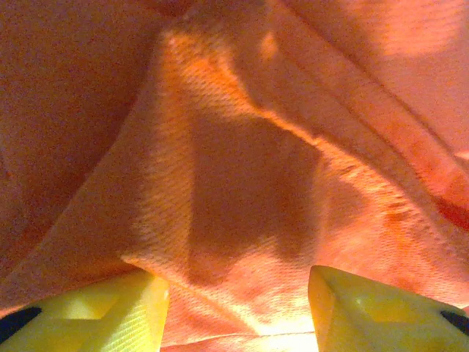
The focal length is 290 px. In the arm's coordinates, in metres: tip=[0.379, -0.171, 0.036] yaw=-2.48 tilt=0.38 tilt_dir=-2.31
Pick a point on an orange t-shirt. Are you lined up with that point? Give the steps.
Orange t-shirt: pixel (234, 221)
Where the gripper would land: (238, 280)
Error right in the picture ≈ 0.001 m
Error up in the picture ≈ 0.019 m
Picture right, in the arm's axes = (cos(yaw), sin(yaw)) = (cos(-2.48), sin(-2.48)) = (-0.789, -0.614)
Picture up, in the arm's axes = (-sin(yaw), cos(yaw)) = (0.614, -0.789)
Move = error right * picture right + error up * picture up = 0.001 * (-0.789, -0.614) + 0.019 * (0.614, -0.789) = (0.011, -0.016) m
Goal = tip + move = (0.379, -0.171) + (0.011, -0.016) = (0.390, -0.187) m
Length of the move = sqrt(0.011^2 + (-0.016)^2) = 0.019 m
Lined up (within 0.02 m)? 0.019 < 0.02, so yes
